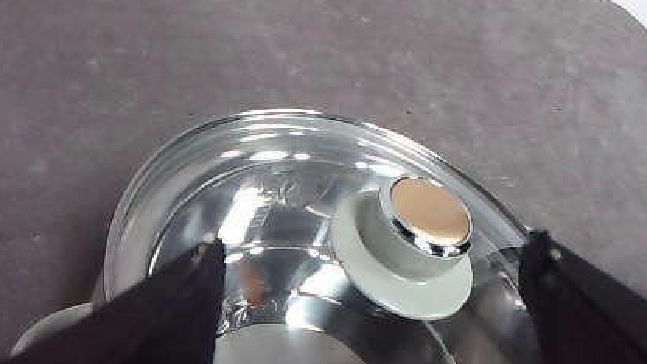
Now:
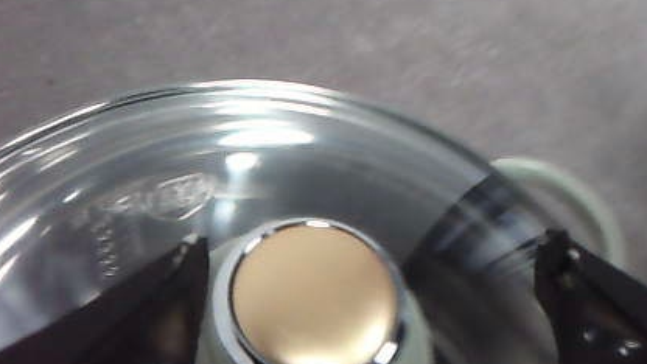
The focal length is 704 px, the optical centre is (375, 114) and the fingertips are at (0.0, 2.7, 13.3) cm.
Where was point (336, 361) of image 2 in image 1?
[437, 240]
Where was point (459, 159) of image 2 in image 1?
[495, 213]
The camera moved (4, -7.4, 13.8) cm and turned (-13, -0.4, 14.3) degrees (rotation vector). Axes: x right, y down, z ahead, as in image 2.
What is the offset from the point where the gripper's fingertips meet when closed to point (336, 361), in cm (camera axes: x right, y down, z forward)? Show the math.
Same point in image 1: (437, 240)
Lens distortion: small
Corrected for the turn = (437, 240) rotated by (13, 0.4, -14.3) degrees = (450, 61)
Disparity in y = 61 - 361 = -300 px
Pixels from centre = 61 - 114 = -53 px
Depth = (focal length * move down - pixels from centre * move ahead) / disparity = (704 * (-7.4) - (-53) * 13.8) / (-300) = (-5209.6 - (-731.4)) / (-300) = -4478.2 / (-300) = 14.9 cm
Right of the camera = (x - centre x) * depth / focal length = (336 - 375) * 14.9 / 704 = -0.8 cm
Down from the camera = (y - centre y) * depth / focal length = (361 - 114) * 14.9 / 704 = 5.2 cm
Offset = (right, down, depth) - fingertips = (-0.8, 5.2, 14.9) - (0.0, 2.7, 13.3) = (-0.8, 2.5, 1.6) cm
Between the fingers? no
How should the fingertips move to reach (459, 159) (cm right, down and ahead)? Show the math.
Same point in image 1: (495, 213)
Lens distortion: small
Corrected for the turn = (495, 213) rotated by (13, 0.4, -14.3) degrees = (501, 21)
Disparity in y = 21 - 159 = -138 px
Pixels from centre = 21 - 114 = -93 px
Depth = (focal length * move down - pixels from centre * move ahead) / disparity = (704 * (-7.4) - (-93) * 13.8) / (-138) = (-5209.6 - (-1283.4)) / (-138) = -3926.2 / (-138) = 28.5 cm
Right of the camera = (x - centre x) * depth / focal length = (459 - 375) * 28.5 / 704 = 3.4 cm
Down from the camera = (y - centre y) * depth / focal length = (159 - 114) * 28.5 / 704 = 1.8 cm
Offset = (right, down, depth) - fingertips = (3.4, 1.8, 28.5) - (0.0, 2.7, 13.3) = (3.4, -0.9, 15.2) cm
Between the fingers? no
